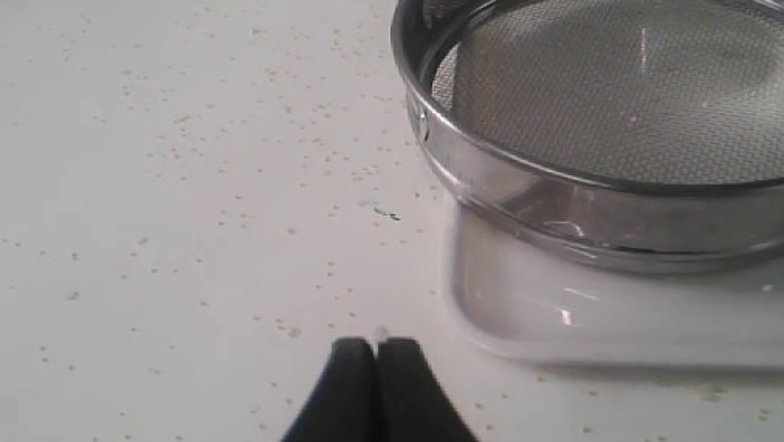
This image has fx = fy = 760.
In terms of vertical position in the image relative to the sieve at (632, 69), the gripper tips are further down.
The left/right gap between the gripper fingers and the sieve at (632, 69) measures 12 cm to the right.
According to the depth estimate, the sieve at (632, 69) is 34 cm from the camera.
